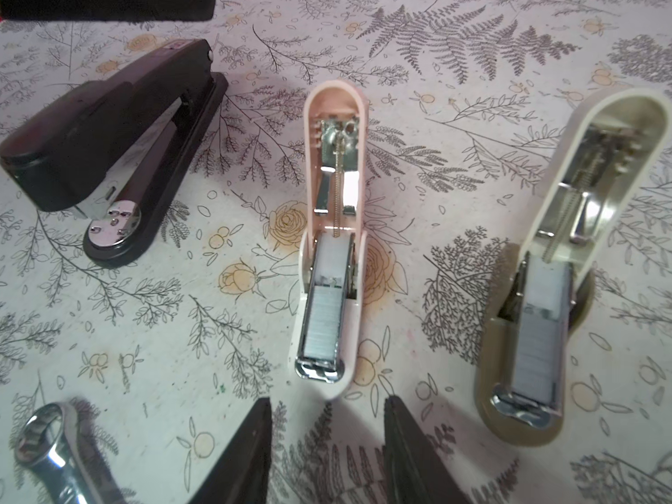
The spot at (627, 50) sits 20.6 centimeters from the camera.
The pink stapler at (329, 269) sits 12.5 centimeters from the camera.
The spot at (136, 332) sits 14.1 centimeters from the camera.
The spot at (475, 86) sits 20.2 centimeters from the camera.
The spot at (605, 205) sits 10.0 centimeters from the camera.
The spot at (608, 190) sits 9.8 centimeters from the camera.
Of the spot at (422, 309) and the spot at (545, 75), the lower depth value goes to the spot at (422, 309).
The estimated distance from the spot at (136, 332) to the pink stapler at (329, 269) is 9.7 centimeters.
